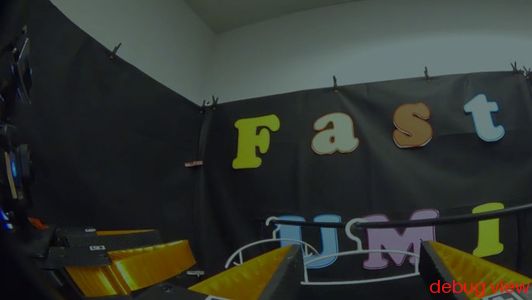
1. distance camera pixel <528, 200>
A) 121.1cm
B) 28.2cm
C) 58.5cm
C
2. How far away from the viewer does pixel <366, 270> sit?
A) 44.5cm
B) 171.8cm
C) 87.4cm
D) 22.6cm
C
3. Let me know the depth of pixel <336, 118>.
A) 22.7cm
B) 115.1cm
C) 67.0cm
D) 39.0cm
B
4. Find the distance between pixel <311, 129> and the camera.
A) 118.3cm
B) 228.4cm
A
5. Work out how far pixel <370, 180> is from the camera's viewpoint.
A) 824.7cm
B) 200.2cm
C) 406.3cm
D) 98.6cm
D
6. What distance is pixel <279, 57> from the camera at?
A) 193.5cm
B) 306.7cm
A
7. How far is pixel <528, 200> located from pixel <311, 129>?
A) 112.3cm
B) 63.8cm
A
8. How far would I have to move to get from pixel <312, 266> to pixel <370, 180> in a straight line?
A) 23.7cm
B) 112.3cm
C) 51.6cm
C
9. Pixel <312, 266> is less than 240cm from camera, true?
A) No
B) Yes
B
